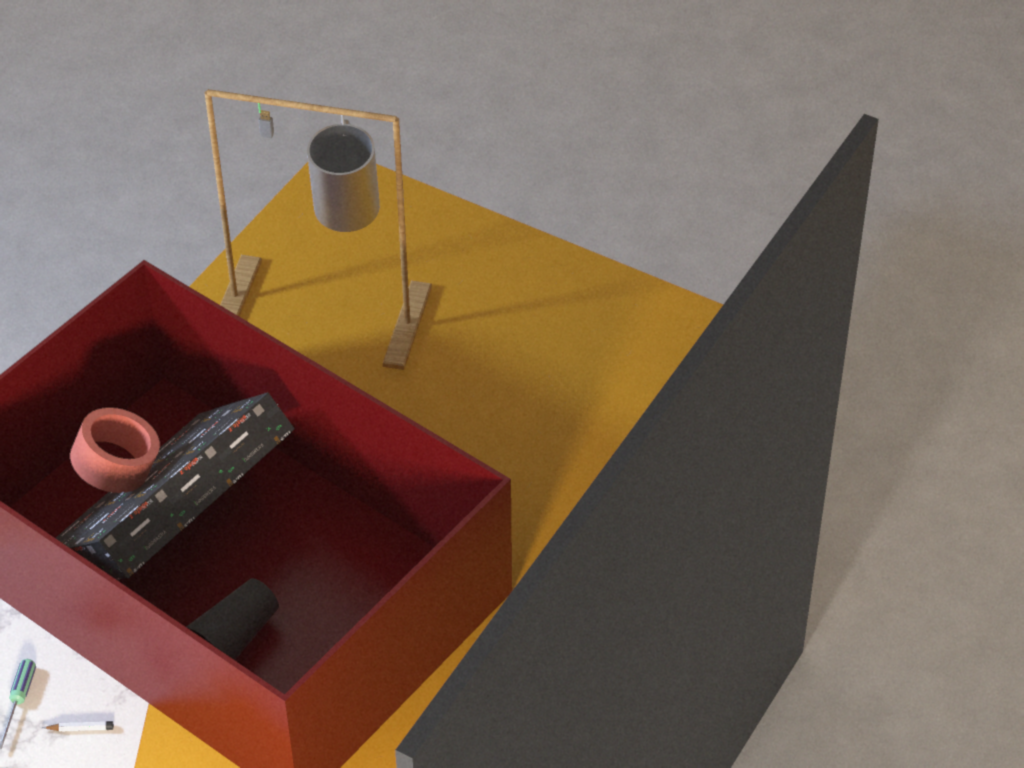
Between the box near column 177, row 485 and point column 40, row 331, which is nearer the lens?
The box near column 177, row 485
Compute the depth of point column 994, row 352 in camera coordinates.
About 4.21 m
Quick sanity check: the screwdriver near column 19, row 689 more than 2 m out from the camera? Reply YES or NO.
YES
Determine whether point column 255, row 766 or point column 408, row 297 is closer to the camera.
Point column 255, row 766
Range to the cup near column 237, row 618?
About 2.87 m
